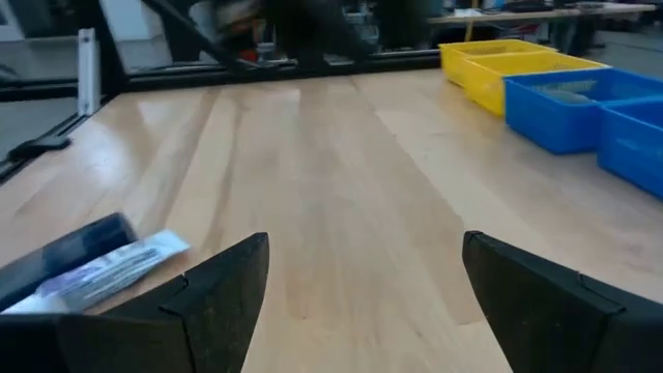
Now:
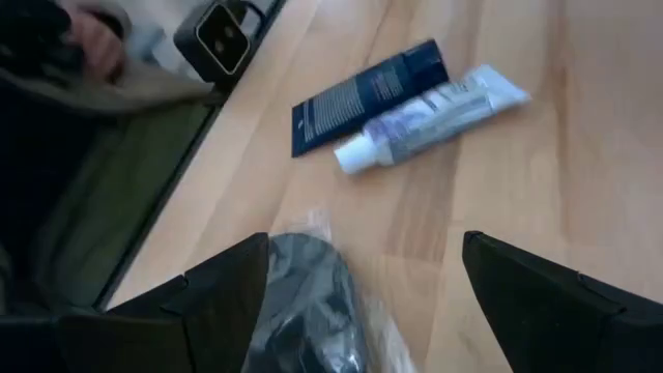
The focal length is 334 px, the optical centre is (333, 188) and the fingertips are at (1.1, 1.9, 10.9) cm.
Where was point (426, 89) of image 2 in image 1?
[109, 250]
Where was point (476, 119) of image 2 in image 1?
[151, 265]
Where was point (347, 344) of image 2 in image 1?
out of view
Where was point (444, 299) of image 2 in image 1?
out of view
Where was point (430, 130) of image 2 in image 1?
[106, 279]
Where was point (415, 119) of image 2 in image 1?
[90, 273]
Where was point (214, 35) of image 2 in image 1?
out of view
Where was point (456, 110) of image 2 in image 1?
[129, 261]
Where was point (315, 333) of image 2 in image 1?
out of view
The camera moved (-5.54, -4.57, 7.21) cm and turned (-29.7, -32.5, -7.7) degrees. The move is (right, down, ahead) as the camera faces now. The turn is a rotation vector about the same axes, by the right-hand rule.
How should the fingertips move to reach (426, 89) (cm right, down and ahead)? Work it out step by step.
Same point in image 1: (109, 250)
Lens distortion: small
With the camera's turn undone = (109, 250) rotated by (29.7, 32.5, 7.7) degrees = (329, 57)
Shift in x = 329 − 426 = -97 px
Pixels from centre = 329 − 333 = -4 px
Depth = (focal length × move right − pixels from centre × move ahead) / shift = (334 × (-5.54) − (-4) × 7.21) / (-97) = (-1850.36 − (-28.84)) / (-97) = -1821.52 / (-97) = 18.8 cm
Right of the camera = (x − centre x) × depth / focal length = (426 − 333) × 18.8 / 334 = 5.2 cm
Down from the camera = (y − centre y) × depth / focal length = (89 − 188) × 18.8 / 334 = -5.6 cm
From the fingertips = (right, down, depth) − fingertips = (5.2, -5.6, 18.8) − (1.1, 1.9, 10.9) = (4.1, -7.5, 7.9) cm
Between the fingers? no
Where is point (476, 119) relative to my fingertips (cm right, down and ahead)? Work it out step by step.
Same point in image 1: (151, 265)
Lens distortion: small
With the camera's turn undone = (151, 265) rotated by (29.7, 32.5, 7.7) degrees = (361, 74)
Shift in x = 361 − 476 = -115 px
Pixels from centre = 361 − 333 = 28 px
Depth = (focal length × move right − pixels from centre × move ahead) / shift = (334 × (-5.54) − 28 × 7.21) / (-115) = (-1850.36 − 201.88) / (-115) = -2052.24 / (-115) = 17.8 cm
Right of the camera = (x − centre x) × depth / focal length = (476 − 333) × 17.8 / 334 = 7.6 cm
Down from the camera = (y − centre y) × depth / focal length = (119 − 188) × 17.8 / 334 = -3.7 cm
From the fingertips = (right, down, depth) − fingertips = (7.6, -3.7, 17.8) − (1.1, 1.9, 10.9) = (6.5, -5.6, 6.9) cm
Between the fingers? no
